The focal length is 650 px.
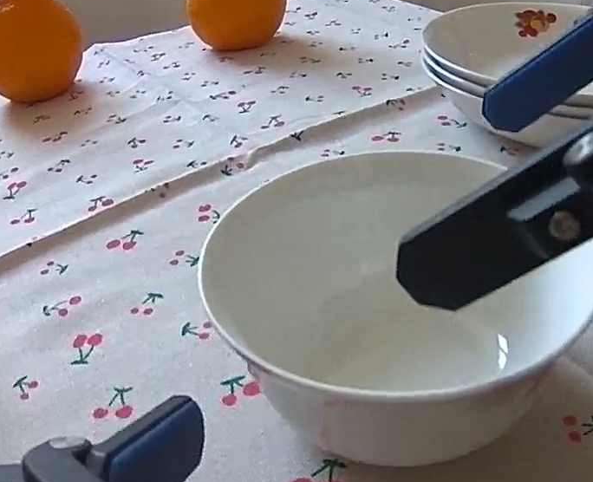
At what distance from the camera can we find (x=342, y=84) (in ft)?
1.384

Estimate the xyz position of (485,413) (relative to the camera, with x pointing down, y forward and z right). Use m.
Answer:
(0.039, 0.138, 0.042)

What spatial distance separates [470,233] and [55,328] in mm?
184

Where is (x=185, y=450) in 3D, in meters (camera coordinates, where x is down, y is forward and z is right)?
(0.043, 0.130, -0.024)

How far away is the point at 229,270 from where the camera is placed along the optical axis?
18.0 centimetres

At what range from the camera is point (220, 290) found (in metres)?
0.173

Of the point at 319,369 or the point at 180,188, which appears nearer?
the point at 319,369

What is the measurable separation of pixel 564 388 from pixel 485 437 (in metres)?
0.052

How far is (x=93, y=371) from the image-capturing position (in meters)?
0.221

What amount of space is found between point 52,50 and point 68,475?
411 mm

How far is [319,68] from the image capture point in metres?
0.449

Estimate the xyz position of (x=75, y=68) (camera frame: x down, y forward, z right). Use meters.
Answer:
(-0.128, 0.458, -0.170)

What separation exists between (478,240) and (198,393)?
0.124 m

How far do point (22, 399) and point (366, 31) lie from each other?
0.415 metres

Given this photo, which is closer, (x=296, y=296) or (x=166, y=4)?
(x=296, y=296)

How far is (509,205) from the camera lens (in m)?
0.109

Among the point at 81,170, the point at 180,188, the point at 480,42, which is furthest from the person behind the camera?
the point at 480,42

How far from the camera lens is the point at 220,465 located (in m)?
0.183

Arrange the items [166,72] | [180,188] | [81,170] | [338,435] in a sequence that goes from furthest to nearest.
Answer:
[166,72]
[81,170]
[180,188]
[338,435]

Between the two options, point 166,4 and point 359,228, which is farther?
point 166,4

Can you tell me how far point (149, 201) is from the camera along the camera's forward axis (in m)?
0.313

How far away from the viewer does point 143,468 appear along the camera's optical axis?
0.112 m

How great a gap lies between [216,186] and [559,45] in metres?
0.183
